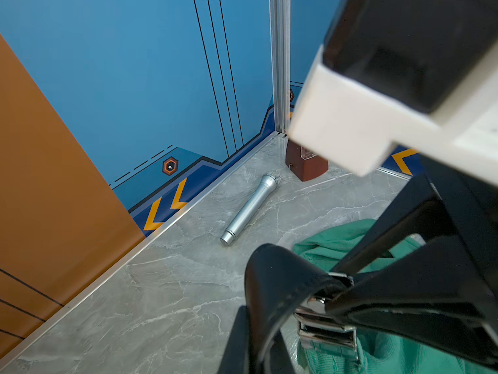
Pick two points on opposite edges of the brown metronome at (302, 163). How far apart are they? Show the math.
Real size ≈ 11.7 cm
Opposite edges: (285, 154), (321, 174)
Apparent size = √((321 − 285)² + (174 − 154)²) = 41 px
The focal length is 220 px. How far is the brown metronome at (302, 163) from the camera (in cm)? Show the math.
Distance from the camera = focal length × real size / apparent size = 220 × 11.7 / 41 = 62.8 cm
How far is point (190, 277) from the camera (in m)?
0.47
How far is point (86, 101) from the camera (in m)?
0.38
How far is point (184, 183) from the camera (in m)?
0.62
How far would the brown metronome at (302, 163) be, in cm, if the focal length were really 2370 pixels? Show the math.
Distance from the camera = focal length × real size / apparent size = 2370 × 11.7 / 41 = 676.3 cm
